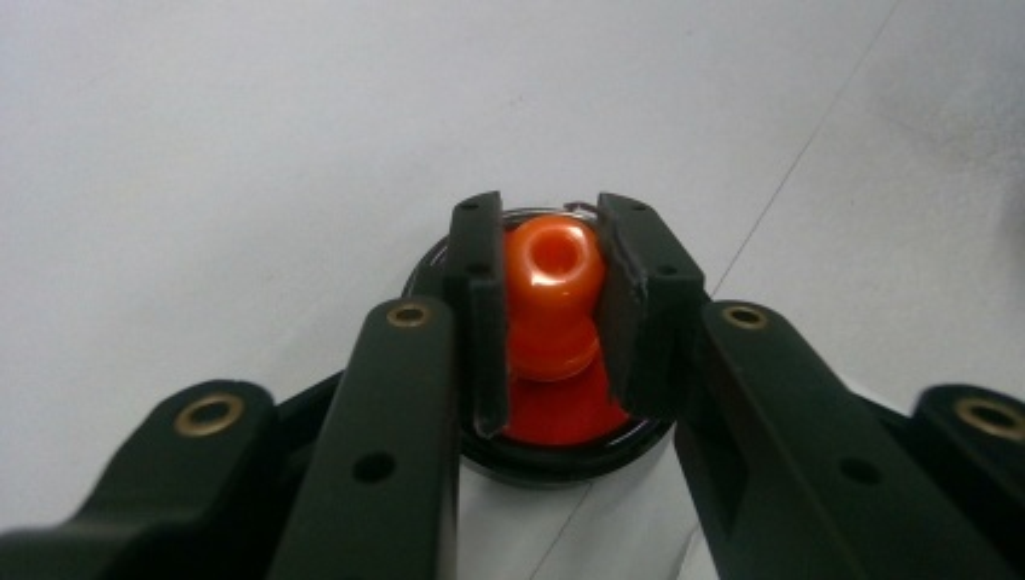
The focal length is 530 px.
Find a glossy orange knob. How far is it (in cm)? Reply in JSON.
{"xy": [552, 254], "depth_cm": 10.0}
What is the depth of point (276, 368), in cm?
12.1
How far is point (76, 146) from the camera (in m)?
0.151
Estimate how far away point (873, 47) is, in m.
0.210
